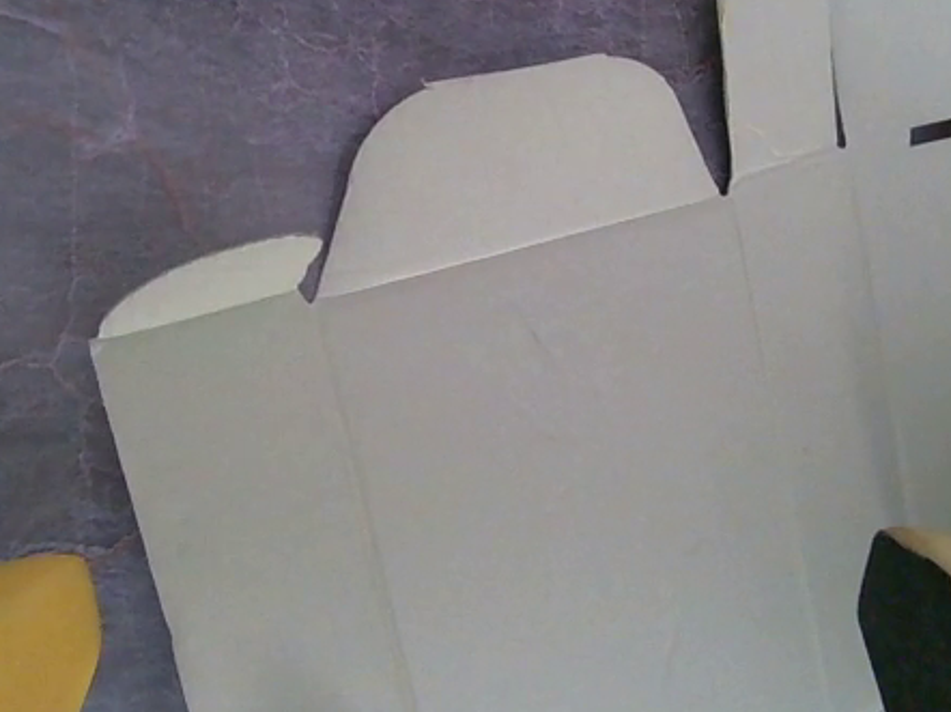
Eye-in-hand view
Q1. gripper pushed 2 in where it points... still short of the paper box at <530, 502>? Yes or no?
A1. Yes

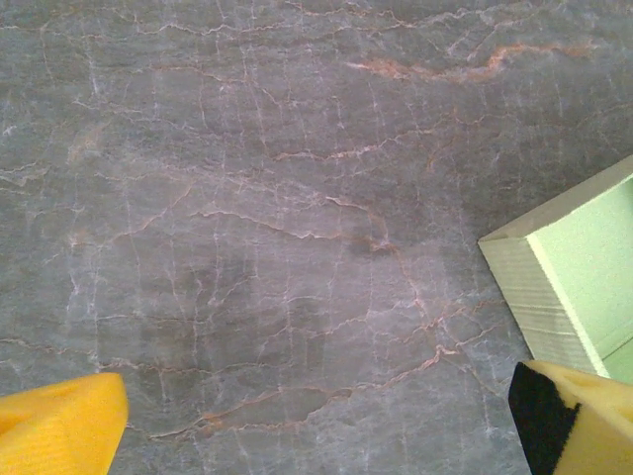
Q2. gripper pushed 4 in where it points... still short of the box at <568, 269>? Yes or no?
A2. Yes

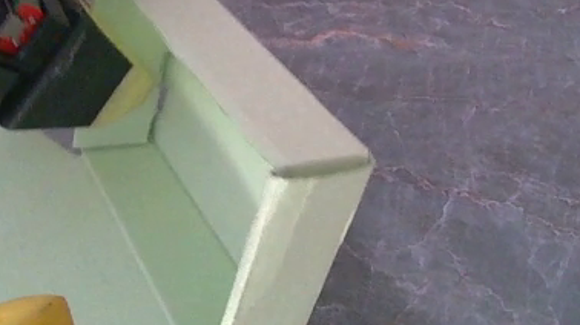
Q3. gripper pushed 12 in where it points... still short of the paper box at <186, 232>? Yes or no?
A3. No

